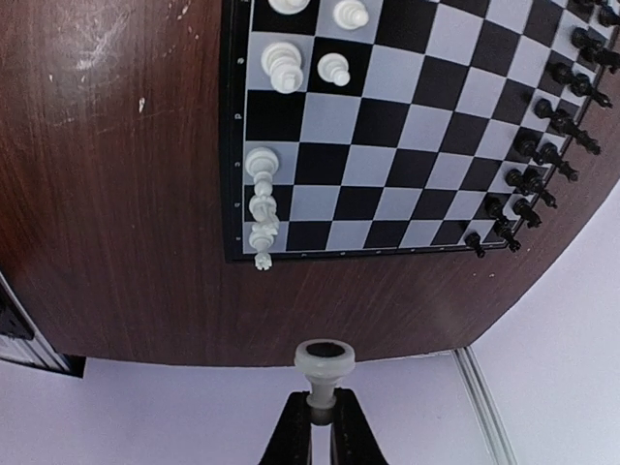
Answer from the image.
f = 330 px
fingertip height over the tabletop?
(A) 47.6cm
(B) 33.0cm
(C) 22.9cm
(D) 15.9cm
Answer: D
